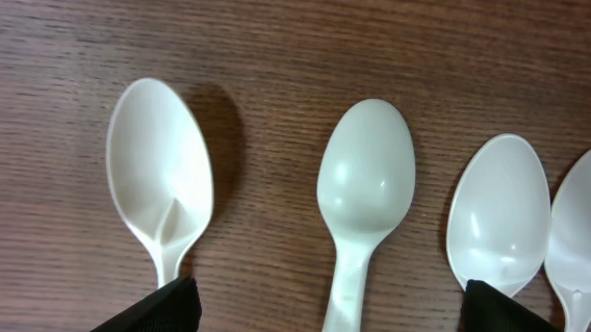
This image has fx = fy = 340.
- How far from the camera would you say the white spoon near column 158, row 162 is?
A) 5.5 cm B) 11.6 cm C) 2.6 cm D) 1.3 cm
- B)
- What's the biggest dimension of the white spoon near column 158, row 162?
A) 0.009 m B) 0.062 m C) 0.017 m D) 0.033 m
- B)
